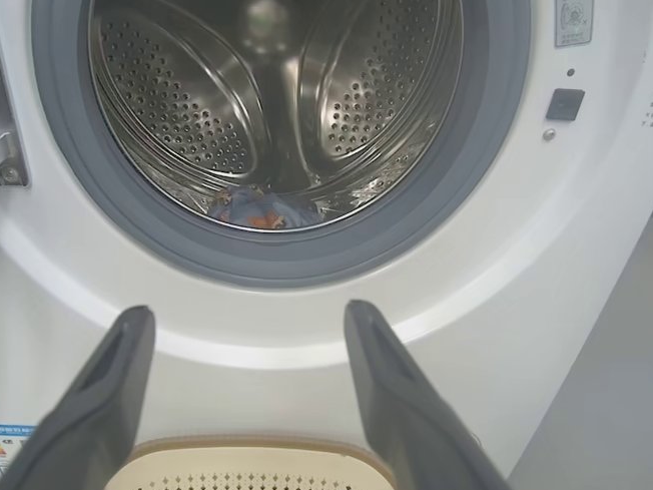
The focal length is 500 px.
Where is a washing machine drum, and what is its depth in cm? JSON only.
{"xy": [305, 16], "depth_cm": 61.8}
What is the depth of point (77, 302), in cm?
40.8
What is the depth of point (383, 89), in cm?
69.3
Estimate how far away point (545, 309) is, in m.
0.42
